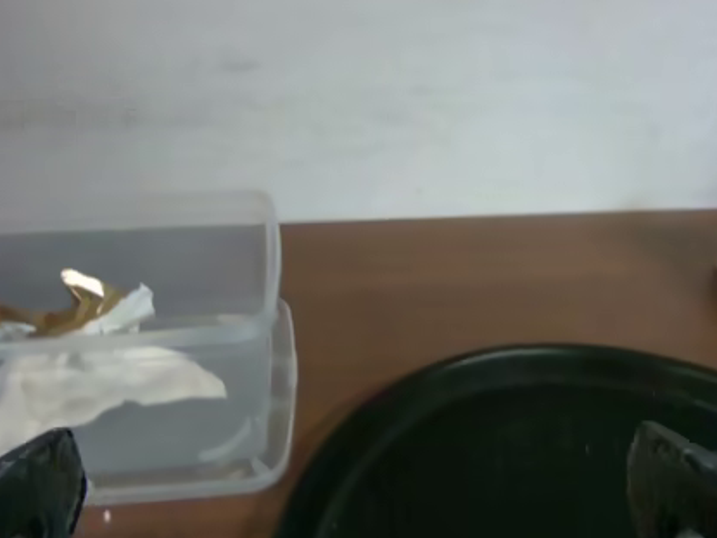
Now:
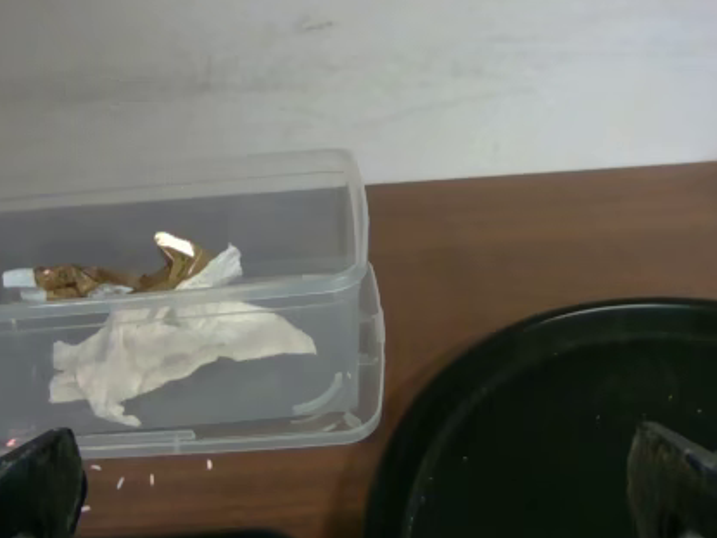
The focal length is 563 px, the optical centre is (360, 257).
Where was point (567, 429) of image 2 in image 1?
[468, 472]
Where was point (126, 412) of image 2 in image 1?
hidden
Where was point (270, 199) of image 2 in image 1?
[187, 238]
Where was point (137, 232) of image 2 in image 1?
[43, 267]
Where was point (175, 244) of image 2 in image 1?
[83, 283]
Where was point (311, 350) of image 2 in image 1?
[221, 393]
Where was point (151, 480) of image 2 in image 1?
hidden
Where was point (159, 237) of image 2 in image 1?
[67, 275]
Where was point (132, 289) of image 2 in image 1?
[34, 329]
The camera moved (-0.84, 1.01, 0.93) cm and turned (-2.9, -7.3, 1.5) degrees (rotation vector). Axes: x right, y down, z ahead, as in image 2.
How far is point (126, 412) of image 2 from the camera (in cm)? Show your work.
In image 1: hidden, so can't triangulate
Depth ≈ 32.4 cm
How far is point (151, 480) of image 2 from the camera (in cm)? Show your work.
In image 1: hidden, so can't triangulate
Depth ≈ 30.4 cm
